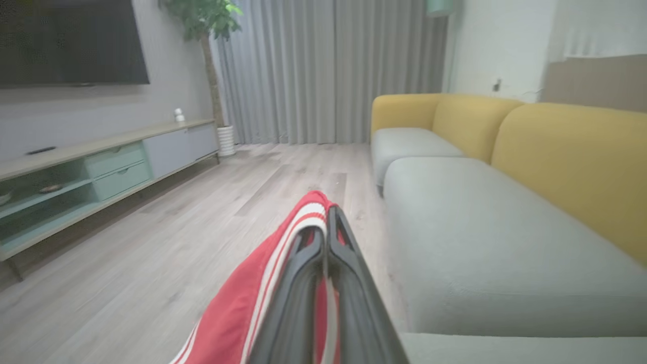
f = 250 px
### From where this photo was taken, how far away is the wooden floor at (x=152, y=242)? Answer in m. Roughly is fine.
1.4 m

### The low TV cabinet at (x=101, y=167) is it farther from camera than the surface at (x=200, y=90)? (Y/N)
N

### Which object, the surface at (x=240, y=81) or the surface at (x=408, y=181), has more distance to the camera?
the surface at (x=240, y=81)

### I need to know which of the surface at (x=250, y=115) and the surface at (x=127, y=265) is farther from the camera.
the surface at (x=250, y=115)

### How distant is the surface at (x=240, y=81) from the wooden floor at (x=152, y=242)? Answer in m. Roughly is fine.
2.9 m

